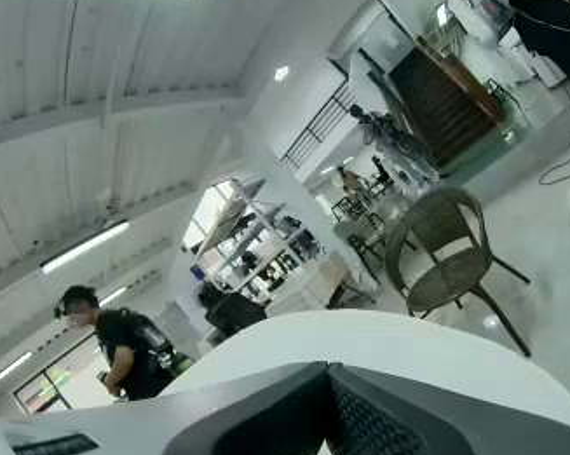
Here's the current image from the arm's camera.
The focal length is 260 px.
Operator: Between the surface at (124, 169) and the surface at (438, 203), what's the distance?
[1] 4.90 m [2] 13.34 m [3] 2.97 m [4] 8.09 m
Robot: 3
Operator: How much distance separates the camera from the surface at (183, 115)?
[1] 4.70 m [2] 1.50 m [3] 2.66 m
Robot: 3
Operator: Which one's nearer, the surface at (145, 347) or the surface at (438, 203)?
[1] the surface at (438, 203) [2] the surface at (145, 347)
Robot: 1
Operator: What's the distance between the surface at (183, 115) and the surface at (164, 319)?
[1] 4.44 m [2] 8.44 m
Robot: 1
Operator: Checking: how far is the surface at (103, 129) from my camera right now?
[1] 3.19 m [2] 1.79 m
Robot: 2
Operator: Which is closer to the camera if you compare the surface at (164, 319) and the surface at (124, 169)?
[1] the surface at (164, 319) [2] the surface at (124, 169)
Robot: 2
